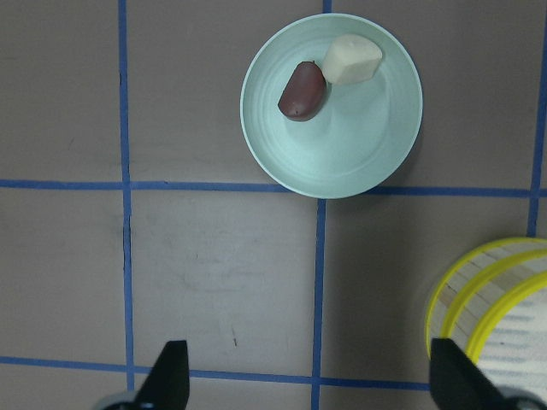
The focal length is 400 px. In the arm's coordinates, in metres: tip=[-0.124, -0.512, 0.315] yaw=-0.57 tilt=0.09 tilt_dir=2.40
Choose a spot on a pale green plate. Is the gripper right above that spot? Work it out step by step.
Pale green plate: at (337, 154)
Going straight down, the gripper lands at: (310, 230)
Error right in the picture ≈ 0.031 m
Error up in the picture ≈ 0.091 m
Picture right, in the arm's axes = (cos(yaw), sin(yaw)) = (cos(-0.57), sin(-0.57)) = (0.842, -0.540)
Picture up, in the arm's axes = (-sin(yaw), cos(yaw)) = (0.540, 0.842)
Move = error right · picture right + error up · picture up = 0.031 · (0.842, -0.540) + 0.091 · (0.540, 0.842) = (0.075, 0.060) m
New position = tip + move = (-0.124, -0.512) + (0.075, 0.060) = (-0.049, -0.452) m
Length of the move = √(0.075² + 0.060²) = 0.096 m
Lined up (within 0.02 m)? 0.096 ≥ 0.02, so no
